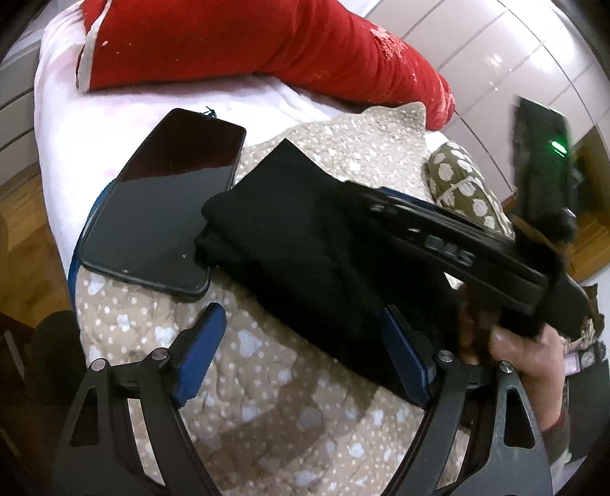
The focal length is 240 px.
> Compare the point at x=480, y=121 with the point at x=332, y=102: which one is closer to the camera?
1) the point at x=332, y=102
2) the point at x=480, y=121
1
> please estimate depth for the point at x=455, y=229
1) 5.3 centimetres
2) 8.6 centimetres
2
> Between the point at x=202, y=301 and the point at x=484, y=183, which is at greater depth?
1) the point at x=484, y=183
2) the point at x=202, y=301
1
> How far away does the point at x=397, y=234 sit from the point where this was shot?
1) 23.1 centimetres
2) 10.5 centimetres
2
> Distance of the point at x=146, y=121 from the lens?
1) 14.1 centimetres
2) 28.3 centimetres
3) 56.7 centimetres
1
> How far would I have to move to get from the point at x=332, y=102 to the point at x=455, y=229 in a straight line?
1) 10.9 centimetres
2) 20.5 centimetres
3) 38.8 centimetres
3
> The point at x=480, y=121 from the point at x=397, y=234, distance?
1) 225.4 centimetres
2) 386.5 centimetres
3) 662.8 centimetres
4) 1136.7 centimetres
1
